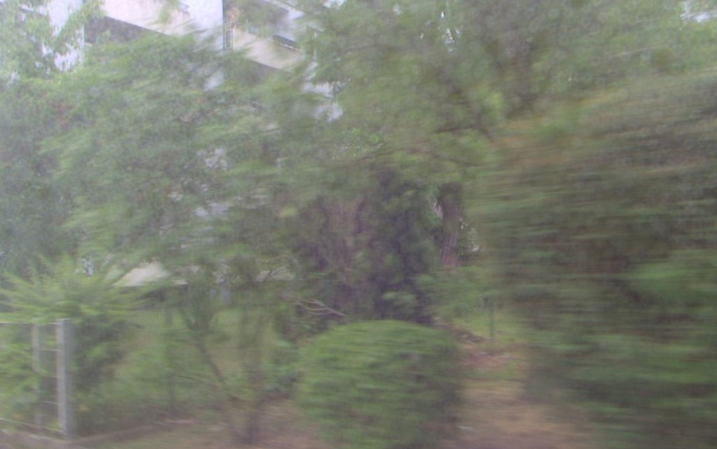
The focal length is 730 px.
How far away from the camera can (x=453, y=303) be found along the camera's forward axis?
7845 mm

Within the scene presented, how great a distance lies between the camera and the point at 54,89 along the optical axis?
4720 millimetres

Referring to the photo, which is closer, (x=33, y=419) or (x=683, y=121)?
(x=683, y=121)

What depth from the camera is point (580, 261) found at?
2781 mm

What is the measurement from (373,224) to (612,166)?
5868 mm

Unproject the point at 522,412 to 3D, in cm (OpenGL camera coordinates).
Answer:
(144, -157, -622)

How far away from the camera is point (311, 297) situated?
9.36 meters

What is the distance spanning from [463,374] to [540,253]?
1.71 meters

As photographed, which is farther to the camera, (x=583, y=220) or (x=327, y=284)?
(x=327, y=284)

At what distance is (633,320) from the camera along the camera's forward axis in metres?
3.08

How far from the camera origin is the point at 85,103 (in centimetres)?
518

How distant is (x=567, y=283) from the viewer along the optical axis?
2.87 meters

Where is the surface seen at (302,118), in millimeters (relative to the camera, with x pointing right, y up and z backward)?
(-323, 603, -4448)

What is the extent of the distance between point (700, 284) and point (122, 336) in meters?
4.87

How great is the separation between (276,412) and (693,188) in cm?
473

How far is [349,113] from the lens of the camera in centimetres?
595

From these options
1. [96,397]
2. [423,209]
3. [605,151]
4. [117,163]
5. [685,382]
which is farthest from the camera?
[423,209]

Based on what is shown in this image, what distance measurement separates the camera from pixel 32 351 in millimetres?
5879

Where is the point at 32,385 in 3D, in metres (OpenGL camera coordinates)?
(-2.63, -1.25, -5.95)

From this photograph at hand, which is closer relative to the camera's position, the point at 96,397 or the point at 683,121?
the point at 683,121

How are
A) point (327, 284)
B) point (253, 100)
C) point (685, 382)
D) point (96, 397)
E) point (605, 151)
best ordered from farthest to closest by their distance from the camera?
1. point (327, 284)
2. point (96, 397)
3. point (253, 100)
4. point (605, 151)
5. point (685, 382)

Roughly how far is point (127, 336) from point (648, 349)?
14.5ft

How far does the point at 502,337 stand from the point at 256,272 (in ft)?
24.8
